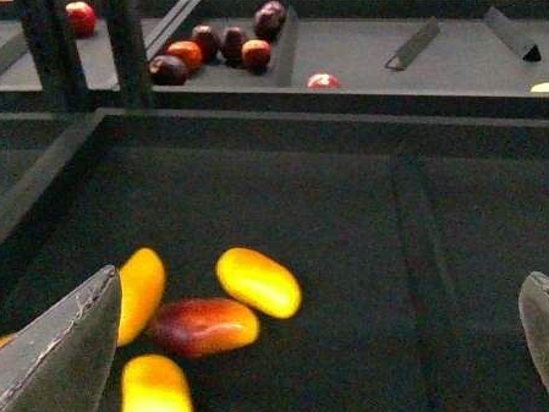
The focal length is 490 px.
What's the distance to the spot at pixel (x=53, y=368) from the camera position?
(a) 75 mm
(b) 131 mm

(a) 75 mm

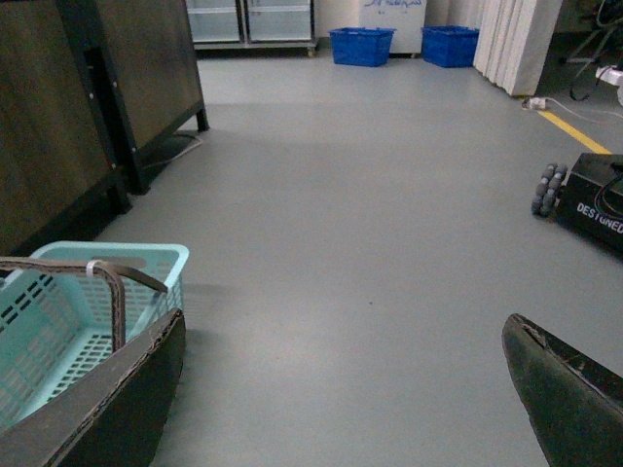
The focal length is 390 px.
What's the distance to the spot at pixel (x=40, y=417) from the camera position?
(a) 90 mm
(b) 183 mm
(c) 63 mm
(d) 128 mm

(c) 63 mm

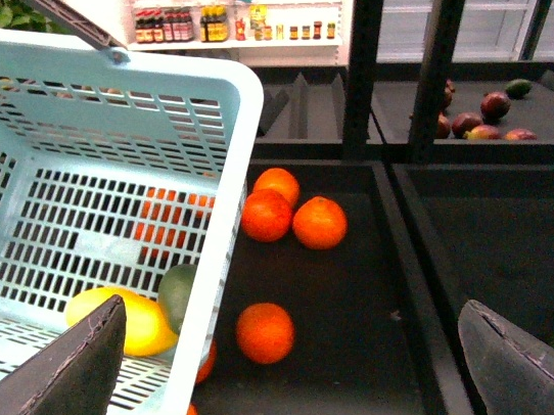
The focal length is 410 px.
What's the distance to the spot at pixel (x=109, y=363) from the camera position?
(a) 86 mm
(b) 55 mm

(a) 86 mm

